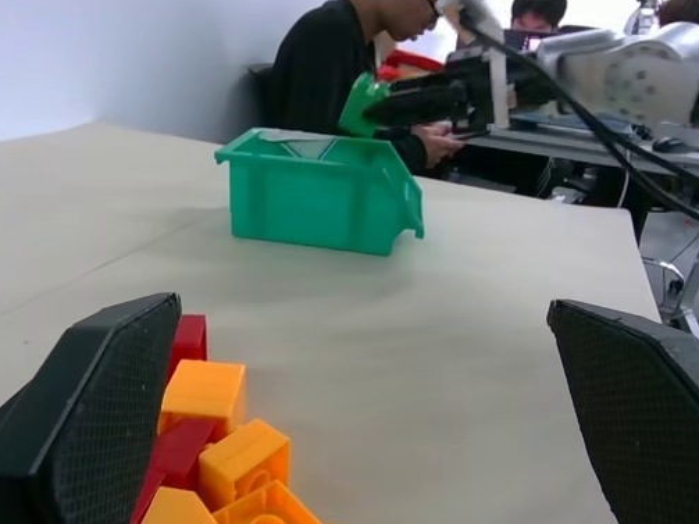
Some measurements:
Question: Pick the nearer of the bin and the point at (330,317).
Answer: It looks like the point at (330,317) is nearer.

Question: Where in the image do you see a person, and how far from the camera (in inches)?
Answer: (349,52), 40.9 inches

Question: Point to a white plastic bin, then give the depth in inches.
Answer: This photo doesn't show any white plastic bin.

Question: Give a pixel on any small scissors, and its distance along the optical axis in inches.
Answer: I can't see the small scissors here.

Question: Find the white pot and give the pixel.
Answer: I don't see the white pot anywhere in the frame.

